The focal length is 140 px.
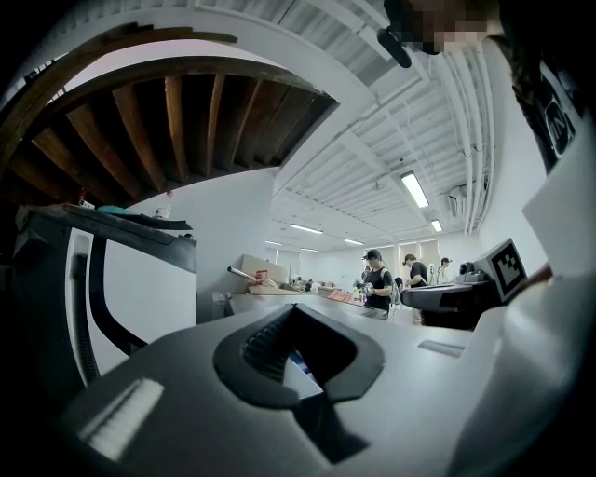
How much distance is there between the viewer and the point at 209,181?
1485mm

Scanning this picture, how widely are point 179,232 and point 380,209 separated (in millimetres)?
4099

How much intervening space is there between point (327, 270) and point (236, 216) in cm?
458.1

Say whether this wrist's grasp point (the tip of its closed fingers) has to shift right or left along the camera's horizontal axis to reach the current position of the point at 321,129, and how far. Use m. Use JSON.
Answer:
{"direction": "right", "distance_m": 0.269}

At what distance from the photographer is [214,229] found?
151.1 centimetres

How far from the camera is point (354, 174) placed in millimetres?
2273

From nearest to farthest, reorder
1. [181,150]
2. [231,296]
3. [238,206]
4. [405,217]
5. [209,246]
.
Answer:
[231,296] < [181,150] < [209,246] < [238,206] < [405,217]

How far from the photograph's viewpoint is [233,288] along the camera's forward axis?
1580mm

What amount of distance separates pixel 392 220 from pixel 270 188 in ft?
12.69

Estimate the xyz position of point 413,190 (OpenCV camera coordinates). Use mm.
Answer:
(1895, -749, 1827)

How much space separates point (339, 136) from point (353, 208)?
244.0 cm

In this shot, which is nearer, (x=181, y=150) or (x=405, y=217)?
(x=181, y=150)

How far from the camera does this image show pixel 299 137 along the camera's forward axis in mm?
1553

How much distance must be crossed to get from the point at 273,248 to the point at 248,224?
11.012 feet

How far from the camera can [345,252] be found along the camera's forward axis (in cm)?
548.1

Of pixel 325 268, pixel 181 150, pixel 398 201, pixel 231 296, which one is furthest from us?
pixel 325 268

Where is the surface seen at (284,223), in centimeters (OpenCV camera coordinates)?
(-35.8, -44.3, 449.7)

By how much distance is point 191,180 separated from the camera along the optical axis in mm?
1334

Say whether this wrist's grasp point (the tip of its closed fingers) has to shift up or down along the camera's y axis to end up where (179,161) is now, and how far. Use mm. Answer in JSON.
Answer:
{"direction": "up", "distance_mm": 729}

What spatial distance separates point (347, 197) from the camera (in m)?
3.02

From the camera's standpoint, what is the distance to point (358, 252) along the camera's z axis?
17.222 ft

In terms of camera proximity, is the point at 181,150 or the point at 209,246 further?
the point at 209,246

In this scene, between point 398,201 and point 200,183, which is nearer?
point 200,183

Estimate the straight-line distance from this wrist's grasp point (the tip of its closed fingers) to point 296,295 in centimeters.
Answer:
80.6

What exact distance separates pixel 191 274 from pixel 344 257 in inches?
219.01

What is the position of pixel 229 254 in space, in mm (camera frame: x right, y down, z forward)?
(-795, 217, 1598)

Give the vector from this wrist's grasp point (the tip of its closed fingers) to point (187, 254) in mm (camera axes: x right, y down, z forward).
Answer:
(-357, 5, 279)
